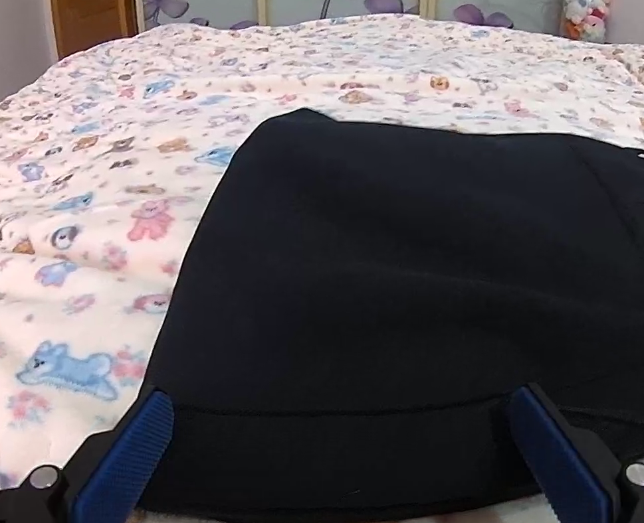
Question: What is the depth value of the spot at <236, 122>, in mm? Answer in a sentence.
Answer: The spot at <236, 122> is at a depth of 385 mm.

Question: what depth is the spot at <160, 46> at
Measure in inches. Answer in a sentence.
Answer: The spot at <160, 46> is at a depth of 31.3 in.

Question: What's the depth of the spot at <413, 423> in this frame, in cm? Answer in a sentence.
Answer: Seen from the camera, the spot at <413, 423> lies at a depth of 11.2 cm.

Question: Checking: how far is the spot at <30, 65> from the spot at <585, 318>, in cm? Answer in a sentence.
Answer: Between the spot at <30, 65> and the spot at <585, 318>, the distance is 334.0 cm.

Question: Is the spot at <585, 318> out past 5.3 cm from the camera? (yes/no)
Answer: Yes

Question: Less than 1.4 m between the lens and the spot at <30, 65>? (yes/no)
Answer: No

